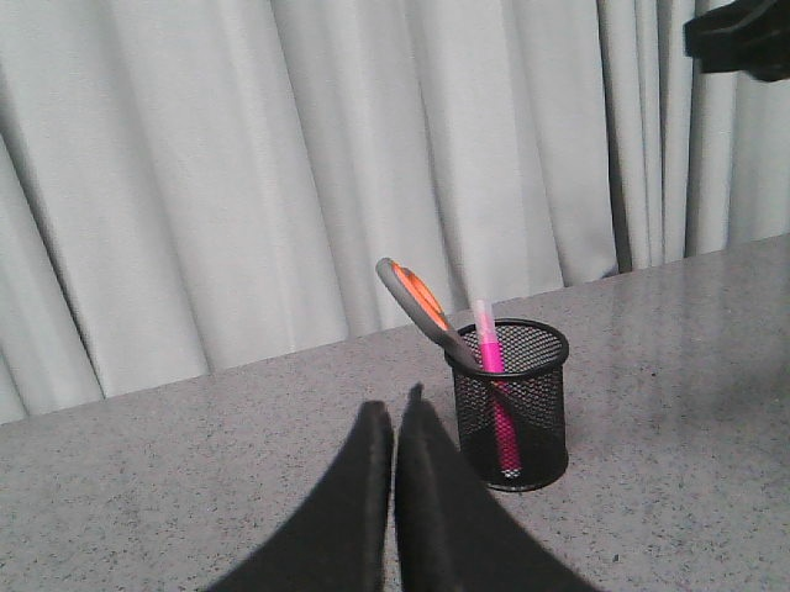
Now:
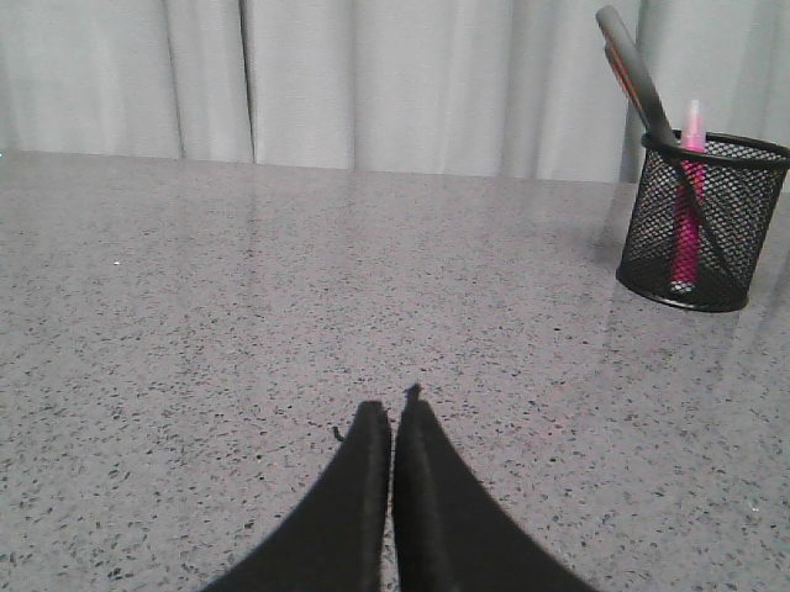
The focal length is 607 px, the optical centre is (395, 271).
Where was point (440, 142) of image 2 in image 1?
[284, 324]
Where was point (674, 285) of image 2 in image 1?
[504, 473]
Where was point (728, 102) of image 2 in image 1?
[522, 227]
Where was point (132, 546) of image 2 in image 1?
out of view
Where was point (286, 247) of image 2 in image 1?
[150, 531]
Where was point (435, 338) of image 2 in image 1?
out of view
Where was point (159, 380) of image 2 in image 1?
out of view
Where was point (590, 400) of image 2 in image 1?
out of view
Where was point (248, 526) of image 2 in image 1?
out of view
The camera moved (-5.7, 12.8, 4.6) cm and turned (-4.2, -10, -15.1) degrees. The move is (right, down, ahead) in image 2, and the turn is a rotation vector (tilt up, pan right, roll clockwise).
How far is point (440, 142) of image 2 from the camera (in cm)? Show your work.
Match in image 1: (284, 324)
Lens distortion: small
Corrected for the turn = (284, 324) rotated by (4.2, 10, 15.1) degrees = (386, 263)
Disparity in y = 263 - 142 = 121 px
Pixels from centre = 263 - 271 = -8 px
Depth = (focal length * move down - pixels from centre * move ahead) / disparity = (607 * 12.8 - (-8) * 4.6) / 121 = (7769.6 - (-36.8)) / 121 = 7806.4 / 121 = 64.5 cm
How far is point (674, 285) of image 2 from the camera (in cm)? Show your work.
Match in image 1: (504, 473)
Lens distortion: small
Corrected for the turn = (504, 473) rotated by (4.2, 10, 15.1) degrees = (560, 468)
Disparity in y = 468 - 285 = 183 px
Pixels from centre = 468 - 271 = 197 px
Depth = (focal length * move down - pixels from centre * move ahead) / disparity = (607 * 12.8 - 197 * 4.6) / 183 = (7769.6 - 906.2) / 183 = 6863.4 / 183 = 37.5 cm
